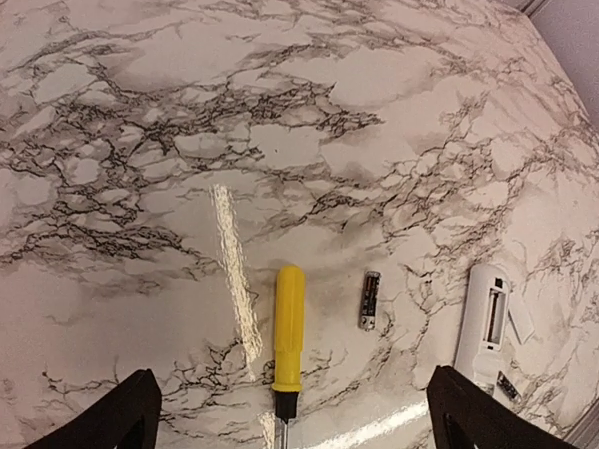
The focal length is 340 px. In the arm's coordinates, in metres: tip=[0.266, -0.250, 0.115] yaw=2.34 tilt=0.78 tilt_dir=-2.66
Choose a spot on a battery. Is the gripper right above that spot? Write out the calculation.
Battery: pixel (371, 279)
Spot straight below the gripper: (244, 357)
Offset right in the picture ≈ 0.089 m
Offset up in the picture ≈ 0.052 m
Picture right, in the arm's axes = (cos(yaw), sin(yaw)) = (cos(2.34), sin(2.34)) = (-0.696, 0.718)
Picture up, in the arm's axes = (-sin(yaw), cos(yaw)) = (-0.718, -0.696)
Move = offset right × picture right + offset up × picture up = 0.089 × (-0.696, 0.718) + 0.052 × (-0.718, -0.696) = (-0.099, 0.028) m
Goal = tip + move = (0.266, -0.250) + (-0.099, 0.028) = (0.167, -0.222) m
Length of the move = √((-0.099)² + 0.028²) = 0.103 m
Lined up (within 0.02 m)? 0.103 ≥ 0.02, so no
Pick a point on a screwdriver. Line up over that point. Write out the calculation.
Screwdriver: pixel (289, 294)
Spot straight below the gripper: (244, 357)
Offset right in the picture ≈ 0.027 m
Offset up in the picture ≈ 0.041 m
Picture right, in the arm's axes = (cos(yaw), sin(yaw)) = (cos(2.34), sin(2.34)) = (-0.696, 0.718)
Picture up, in the arm's axes = (-sin(yaw), cos(yaw)) = (-0.718, -0.696)
Move = offset right × picture right + offset up × picture up = 0.027 × (-0.696, 0.718) + 0.041 × (-0.718, -0.696) = (-0.048, -0.009) m
Goal = tip + move = (0.266, -0.250) + (-0.048, -0.009) = (0.218, -0.259) m
Length of the move = √((-0.048)² + (-0.009)²) = 0.049 m
Lined up already (within 0.02 m)? 0.049 ≥ 0.02, so no
